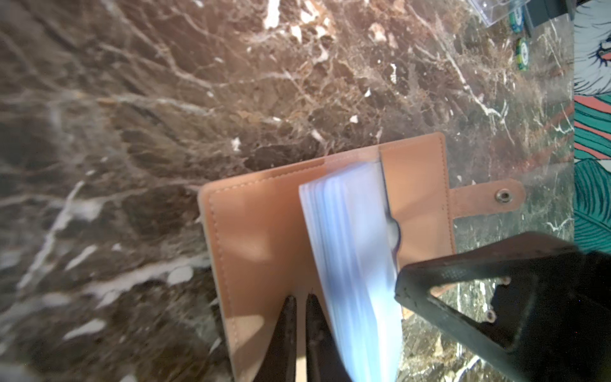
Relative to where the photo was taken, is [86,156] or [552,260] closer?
[86,156]

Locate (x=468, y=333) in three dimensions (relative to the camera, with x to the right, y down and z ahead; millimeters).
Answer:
(79, 65, 100)

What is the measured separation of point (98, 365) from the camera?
68mm

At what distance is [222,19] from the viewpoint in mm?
89

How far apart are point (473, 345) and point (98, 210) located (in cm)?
16.2

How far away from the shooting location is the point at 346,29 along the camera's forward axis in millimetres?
124

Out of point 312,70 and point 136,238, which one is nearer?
point 136,238

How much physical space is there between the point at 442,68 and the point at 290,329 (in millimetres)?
212

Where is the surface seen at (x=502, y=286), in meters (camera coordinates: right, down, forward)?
(0.104, 0.049, 0.110)

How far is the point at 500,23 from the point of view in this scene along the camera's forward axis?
0.247 meters

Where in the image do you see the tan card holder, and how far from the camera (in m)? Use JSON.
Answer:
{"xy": [264, 231], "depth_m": 0.093}

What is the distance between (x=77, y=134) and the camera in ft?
0.217

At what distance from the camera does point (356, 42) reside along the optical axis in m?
0.128

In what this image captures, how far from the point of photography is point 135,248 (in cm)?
7.3

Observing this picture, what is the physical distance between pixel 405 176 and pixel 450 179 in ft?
0.293

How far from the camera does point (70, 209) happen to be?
65mm

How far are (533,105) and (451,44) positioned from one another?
23.6 cm
